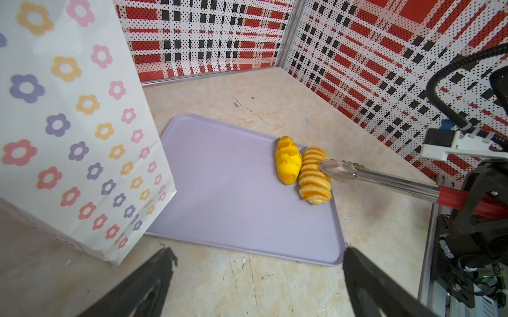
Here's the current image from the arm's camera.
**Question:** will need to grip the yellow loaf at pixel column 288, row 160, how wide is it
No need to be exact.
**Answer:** Roughly 59 millimetres

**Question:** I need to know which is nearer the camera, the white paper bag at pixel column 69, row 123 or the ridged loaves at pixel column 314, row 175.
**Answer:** The white paper bag

